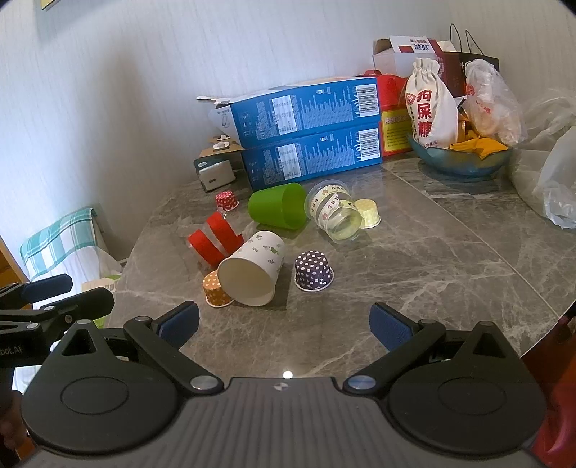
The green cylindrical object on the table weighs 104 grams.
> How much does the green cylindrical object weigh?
The green cylindrical object weighs 104 grams.
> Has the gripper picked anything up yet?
No, the gripper isn't holding or touching anything.
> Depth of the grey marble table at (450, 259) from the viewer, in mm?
298 mm
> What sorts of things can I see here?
Cup-like objects, long boxes, a bowl, plastic bags
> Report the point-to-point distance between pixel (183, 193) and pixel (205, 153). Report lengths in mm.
215 mm
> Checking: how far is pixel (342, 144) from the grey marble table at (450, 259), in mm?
349 mm
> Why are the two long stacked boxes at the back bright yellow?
They're blue, not yellow.
